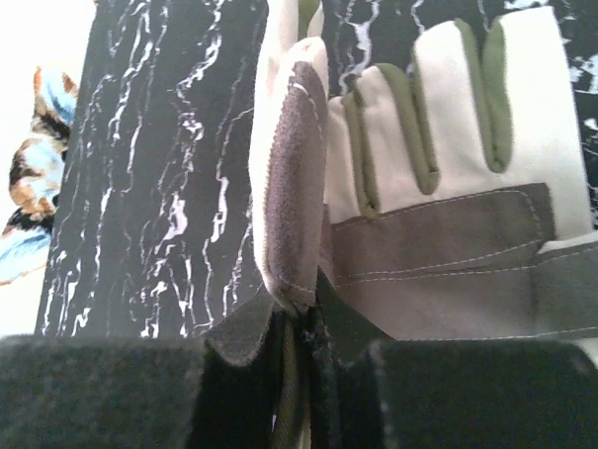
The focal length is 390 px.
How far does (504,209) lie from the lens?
190mm

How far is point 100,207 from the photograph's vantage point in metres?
0.418

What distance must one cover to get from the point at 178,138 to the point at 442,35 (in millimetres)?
237

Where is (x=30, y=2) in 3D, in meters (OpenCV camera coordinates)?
(-0.342, -0.283, 0.495)

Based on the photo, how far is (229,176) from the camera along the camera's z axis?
1.012 ft

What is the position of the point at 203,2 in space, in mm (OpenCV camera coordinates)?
(-90, -207, 360)

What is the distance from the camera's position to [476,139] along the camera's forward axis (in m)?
0.197

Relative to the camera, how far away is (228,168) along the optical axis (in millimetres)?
311

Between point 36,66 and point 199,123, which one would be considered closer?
point 199,123

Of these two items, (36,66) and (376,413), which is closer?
(376,413)

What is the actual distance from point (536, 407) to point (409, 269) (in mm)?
189

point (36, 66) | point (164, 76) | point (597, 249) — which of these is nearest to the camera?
point (597, 249)

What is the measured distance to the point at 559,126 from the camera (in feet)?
0.585

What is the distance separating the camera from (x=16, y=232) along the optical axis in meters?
0.502

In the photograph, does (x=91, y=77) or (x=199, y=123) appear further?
(x=91, y=77)

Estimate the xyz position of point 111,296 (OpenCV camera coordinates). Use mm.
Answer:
(-185, 71, 384)

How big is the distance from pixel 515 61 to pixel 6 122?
55.9 cm

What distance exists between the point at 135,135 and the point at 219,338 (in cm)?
36.8

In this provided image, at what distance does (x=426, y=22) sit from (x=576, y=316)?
179 mm

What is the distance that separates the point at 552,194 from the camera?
0.177 m

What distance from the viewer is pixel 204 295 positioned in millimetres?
308

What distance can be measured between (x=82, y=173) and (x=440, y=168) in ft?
1.345

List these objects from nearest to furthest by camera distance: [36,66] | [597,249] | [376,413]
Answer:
[376,413], [597,249], [36,66]
